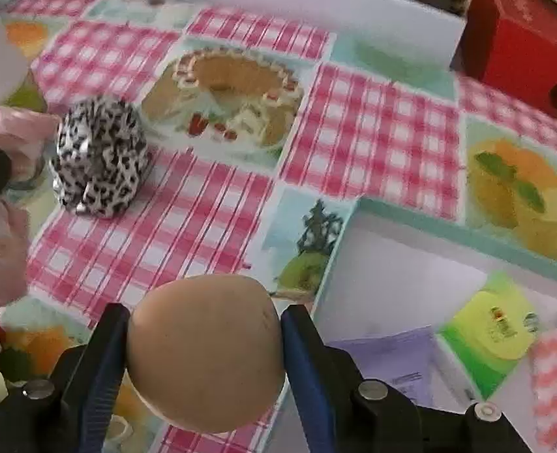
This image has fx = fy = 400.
For this image, determine the depth of pixel (87, 108). Roughly is fine. Tell me briefly.
The range from the camera to pixel (87, 108) is 9 inches.

If I'm looking through this camera, how far away is pixel (499, 188)? Roughly is fine. Tell me briefly.
The depth of pixel (499, 188) is 10 inches.

camera to the desk at (377, 133) distance pls
Roughly is fine. Tell me briefly.
Looking through the camera, the desk at (377, 133) is about 11 inches away.

Please compute the straight-line distance between pixel (87, 108) and the desk at (377, 133). Roughly is fine. Tell me briefly.
Going straight from pixel (87, 108) to the desk at (377, 133) covers 8 inches.

